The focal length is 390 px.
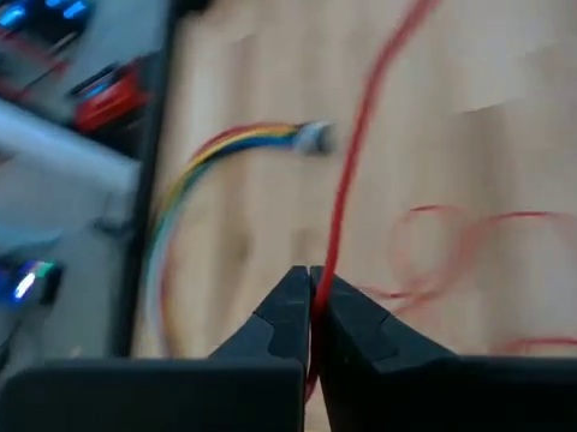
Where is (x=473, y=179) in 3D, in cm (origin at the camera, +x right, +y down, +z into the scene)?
(11.9, -2.4, 25.4)

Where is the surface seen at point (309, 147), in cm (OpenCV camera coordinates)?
(1.8, -5.9, 33.3)

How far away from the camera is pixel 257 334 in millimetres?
67

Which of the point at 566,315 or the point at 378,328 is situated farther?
the point at 566,315

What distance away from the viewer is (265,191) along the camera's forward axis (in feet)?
1.13

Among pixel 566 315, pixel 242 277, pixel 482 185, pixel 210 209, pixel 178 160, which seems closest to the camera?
pixel 566 315

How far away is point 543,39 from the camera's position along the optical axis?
0.26m

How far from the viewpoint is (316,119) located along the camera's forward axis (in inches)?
13.29

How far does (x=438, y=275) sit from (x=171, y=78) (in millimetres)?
393

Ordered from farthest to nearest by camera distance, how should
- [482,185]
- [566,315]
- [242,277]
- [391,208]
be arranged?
[242,277] → [391,208] → [482,185] → [566,315]

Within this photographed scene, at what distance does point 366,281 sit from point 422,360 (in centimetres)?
21.7

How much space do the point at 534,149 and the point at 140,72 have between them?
0.46m

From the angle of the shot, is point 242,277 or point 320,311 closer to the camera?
point 320,311

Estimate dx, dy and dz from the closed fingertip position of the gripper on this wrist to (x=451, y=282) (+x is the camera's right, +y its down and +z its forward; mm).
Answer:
(94, 21, 134)

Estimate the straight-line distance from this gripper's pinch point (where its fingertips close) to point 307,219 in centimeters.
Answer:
20.5

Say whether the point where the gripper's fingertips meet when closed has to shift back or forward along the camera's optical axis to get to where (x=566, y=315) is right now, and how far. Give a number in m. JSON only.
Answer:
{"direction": "forward", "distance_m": 0.099}

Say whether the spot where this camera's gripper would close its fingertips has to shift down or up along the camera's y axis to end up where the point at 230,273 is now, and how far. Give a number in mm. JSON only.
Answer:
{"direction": "down", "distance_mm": 30}

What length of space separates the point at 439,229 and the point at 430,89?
0.350 ft

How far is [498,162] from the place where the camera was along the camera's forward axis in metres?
0.25

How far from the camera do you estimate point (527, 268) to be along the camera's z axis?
0.22 metres

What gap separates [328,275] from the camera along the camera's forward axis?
0.10m

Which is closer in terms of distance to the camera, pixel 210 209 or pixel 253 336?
pixel 253 336

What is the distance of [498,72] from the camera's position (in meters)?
0.27

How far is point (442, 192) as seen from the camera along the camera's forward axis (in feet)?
0.86

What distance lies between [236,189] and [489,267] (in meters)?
0.22

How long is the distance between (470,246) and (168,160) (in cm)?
32.2

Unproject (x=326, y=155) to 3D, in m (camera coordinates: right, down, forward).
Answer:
(0.031, -0.050, 0.321)
